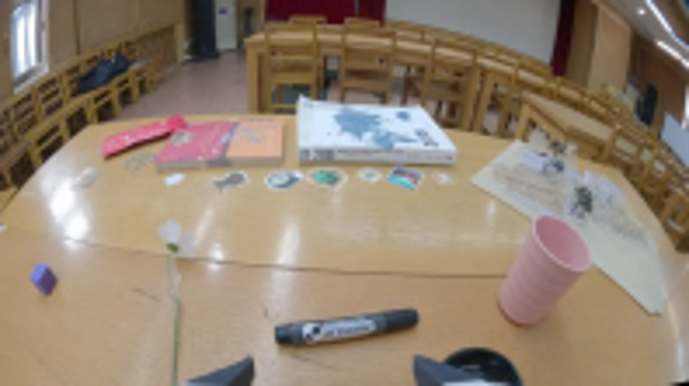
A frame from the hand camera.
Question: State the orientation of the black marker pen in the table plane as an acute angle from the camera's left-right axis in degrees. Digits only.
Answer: 12

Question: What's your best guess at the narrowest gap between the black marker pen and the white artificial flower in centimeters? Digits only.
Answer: 14.4

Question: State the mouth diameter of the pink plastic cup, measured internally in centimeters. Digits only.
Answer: 7.4

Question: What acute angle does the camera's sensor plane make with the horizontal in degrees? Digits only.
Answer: 55

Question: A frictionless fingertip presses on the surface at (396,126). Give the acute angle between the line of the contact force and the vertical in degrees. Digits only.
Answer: 1

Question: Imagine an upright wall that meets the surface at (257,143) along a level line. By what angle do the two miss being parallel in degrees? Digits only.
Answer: 88

